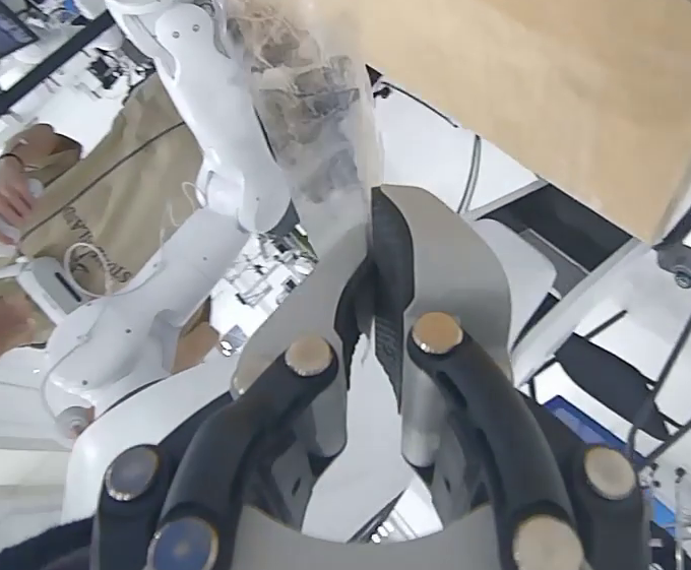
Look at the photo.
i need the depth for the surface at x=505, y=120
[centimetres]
18.7 centimetres
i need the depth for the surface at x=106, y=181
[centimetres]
96.1 centimetres
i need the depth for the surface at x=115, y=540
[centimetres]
7.0 centimetres
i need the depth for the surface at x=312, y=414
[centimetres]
8.2 centimetres
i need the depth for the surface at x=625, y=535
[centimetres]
6.5 centimetres
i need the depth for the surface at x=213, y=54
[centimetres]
46.1 centimetres
